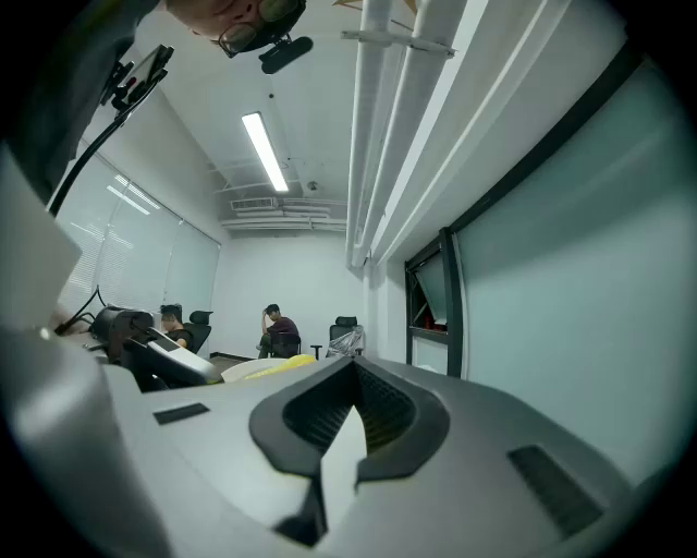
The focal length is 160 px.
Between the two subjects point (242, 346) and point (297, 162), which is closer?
point (297, 162)

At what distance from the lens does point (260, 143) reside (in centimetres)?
139.6

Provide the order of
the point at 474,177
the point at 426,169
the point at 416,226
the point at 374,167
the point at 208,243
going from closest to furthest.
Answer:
the point at 474,177
the point at 426,169
the point at 416,226
the point at 374,167
the point at 208,243

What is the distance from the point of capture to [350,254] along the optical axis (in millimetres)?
2569

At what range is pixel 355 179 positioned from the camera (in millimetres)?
1012

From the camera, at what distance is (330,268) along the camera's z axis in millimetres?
3204

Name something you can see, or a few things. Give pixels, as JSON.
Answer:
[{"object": "plate", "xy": [235, 373]}]

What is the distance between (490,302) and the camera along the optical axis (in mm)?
806

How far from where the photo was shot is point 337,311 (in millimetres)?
3017

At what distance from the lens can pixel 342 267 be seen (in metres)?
3.221

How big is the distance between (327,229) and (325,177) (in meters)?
0.981

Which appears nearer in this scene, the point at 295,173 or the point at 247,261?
the point at 295,173

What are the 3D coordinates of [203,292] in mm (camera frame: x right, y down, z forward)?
(-2866, 299, 2584)

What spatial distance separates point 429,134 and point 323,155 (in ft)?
6.481

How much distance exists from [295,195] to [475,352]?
3603mm

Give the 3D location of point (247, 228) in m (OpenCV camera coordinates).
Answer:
(-2.106, -1.013, 3.010)

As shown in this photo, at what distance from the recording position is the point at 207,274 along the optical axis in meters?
2.702

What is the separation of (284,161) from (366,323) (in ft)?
9.626
